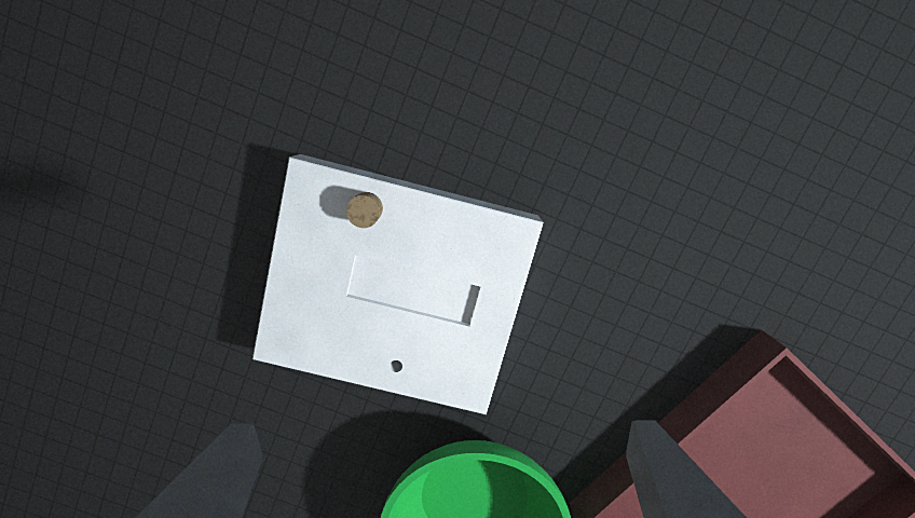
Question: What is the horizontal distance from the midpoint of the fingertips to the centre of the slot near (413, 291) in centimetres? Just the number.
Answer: 2.0

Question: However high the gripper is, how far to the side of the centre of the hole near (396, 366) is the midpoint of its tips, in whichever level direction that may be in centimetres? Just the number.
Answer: 5.4

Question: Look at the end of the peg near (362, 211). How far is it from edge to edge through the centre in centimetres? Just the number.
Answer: 1.5

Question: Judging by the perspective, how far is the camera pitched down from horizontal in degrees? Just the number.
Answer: 76

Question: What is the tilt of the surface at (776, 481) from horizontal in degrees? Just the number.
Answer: 0

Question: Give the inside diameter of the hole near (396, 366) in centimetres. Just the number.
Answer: 0.6

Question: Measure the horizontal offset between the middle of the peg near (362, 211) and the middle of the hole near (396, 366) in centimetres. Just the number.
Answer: 7.9

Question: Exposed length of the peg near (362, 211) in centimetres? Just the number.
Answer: 1.1

